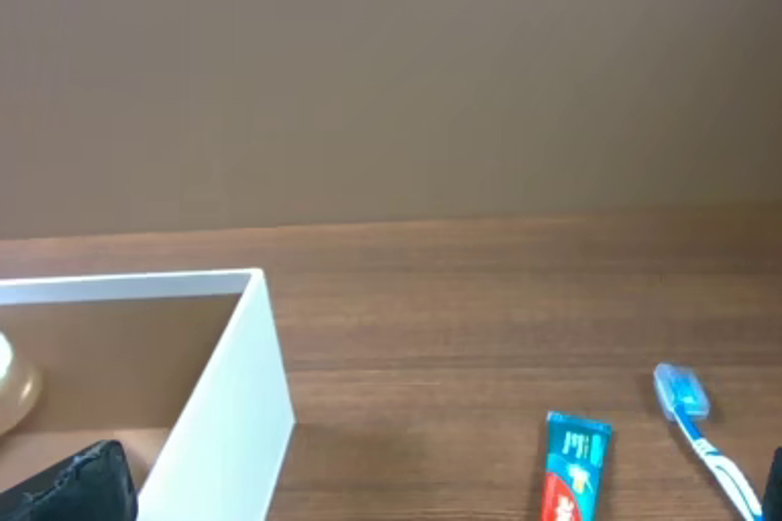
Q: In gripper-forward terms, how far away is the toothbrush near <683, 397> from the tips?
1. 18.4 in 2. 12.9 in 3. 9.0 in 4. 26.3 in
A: 3. 9.0 in
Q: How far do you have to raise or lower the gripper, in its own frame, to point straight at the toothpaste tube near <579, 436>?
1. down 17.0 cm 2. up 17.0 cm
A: 1. down 17.0 cm
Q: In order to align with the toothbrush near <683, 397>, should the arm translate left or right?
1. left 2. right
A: 2. right
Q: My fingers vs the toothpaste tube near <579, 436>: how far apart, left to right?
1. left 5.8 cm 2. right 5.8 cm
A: 2. right 5.8 cm
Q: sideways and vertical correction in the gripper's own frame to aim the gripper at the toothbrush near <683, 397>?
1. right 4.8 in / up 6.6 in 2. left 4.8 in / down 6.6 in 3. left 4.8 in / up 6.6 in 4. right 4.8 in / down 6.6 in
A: 4. right 4.8 in / down 6.6 in
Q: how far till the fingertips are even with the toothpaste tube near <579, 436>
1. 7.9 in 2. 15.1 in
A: 1. 7.9 in
